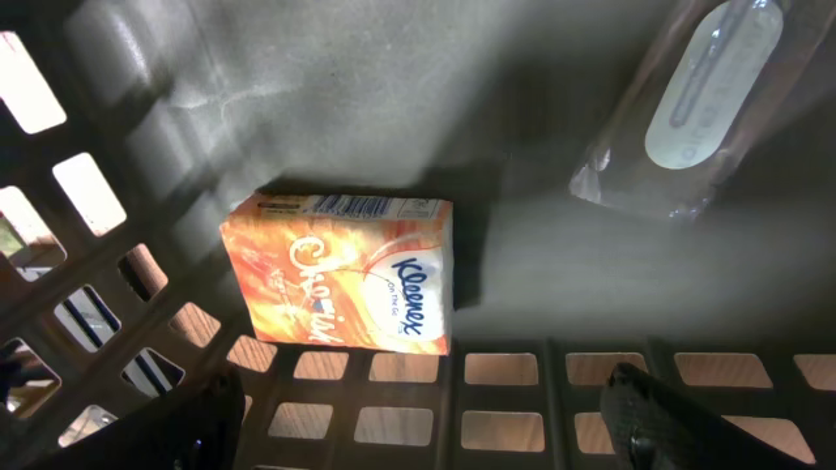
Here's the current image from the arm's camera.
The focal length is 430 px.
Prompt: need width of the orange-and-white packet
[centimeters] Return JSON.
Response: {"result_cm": 7.3}

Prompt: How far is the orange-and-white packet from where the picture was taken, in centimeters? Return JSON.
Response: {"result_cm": 13.3}

